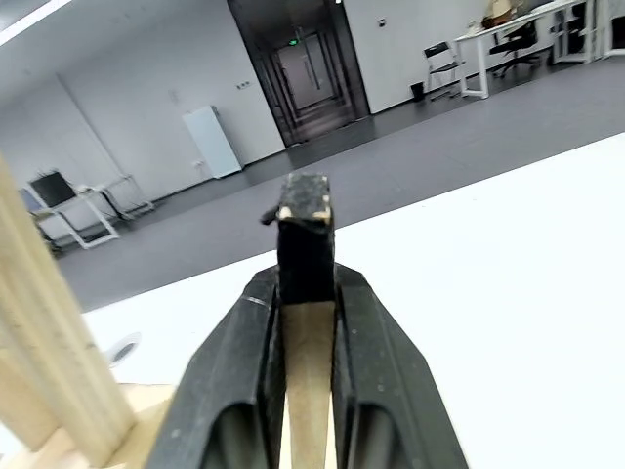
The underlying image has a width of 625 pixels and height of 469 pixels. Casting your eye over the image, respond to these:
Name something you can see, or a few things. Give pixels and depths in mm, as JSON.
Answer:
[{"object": "loose crossbar", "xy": [306, 235], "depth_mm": 66}]

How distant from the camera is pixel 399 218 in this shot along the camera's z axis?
392mm

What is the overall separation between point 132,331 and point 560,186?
0.547m

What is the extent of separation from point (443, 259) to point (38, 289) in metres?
0.311

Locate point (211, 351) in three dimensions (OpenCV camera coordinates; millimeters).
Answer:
(-20, 21, 62)

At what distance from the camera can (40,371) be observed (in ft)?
0.538

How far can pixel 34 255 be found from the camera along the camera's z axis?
0.528ft

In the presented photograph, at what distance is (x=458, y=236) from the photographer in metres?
0.316

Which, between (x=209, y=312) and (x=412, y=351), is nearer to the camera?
(x=412, y=351)

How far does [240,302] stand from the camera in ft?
0.241

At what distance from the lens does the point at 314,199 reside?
7.1 cm

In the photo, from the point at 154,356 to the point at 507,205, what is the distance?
42.9cm

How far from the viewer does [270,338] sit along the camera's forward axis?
0.215 feet

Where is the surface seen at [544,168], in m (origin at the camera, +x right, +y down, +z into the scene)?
(0.290, -0.103, 0.367)

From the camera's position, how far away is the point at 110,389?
20.0 centimetres

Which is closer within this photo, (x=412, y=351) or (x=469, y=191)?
(x=412, y=351)

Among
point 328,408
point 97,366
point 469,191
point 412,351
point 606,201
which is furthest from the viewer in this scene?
point 469,191
